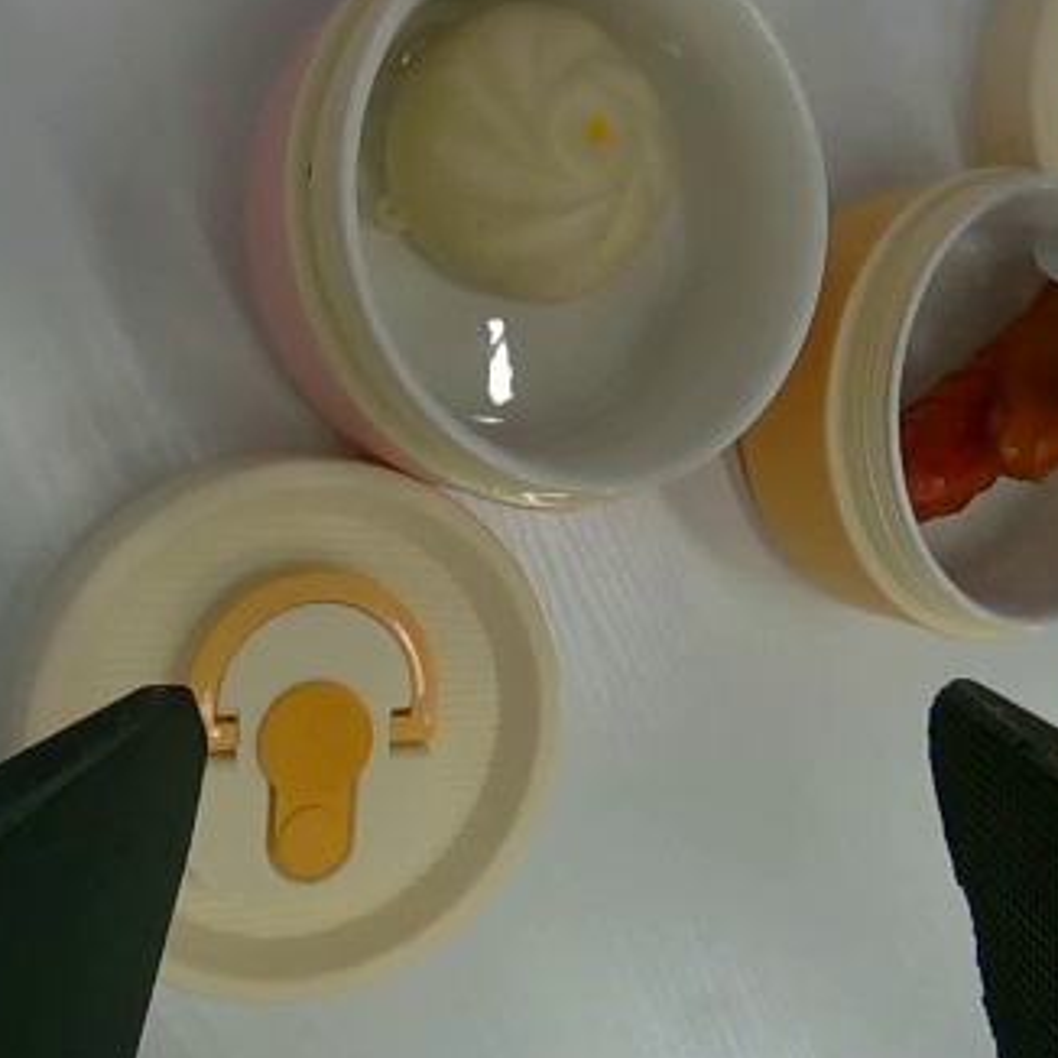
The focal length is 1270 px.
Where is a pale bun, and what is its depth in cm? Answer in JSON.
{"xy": [524, 111], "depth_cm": 23.5}
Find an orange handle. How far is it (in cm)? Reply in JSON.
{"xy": [322, 585], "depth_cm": 26.1}
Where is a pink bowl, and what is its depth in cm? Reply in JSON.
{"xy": [342, 261], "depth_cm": 21.7}
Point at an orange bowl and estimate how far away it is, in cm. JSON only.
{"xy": [825, 436], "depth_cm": 29.0}
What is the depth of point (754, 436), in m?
0.313
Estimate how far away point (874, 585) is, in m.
0.305
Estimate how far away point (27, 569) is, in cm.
24.7
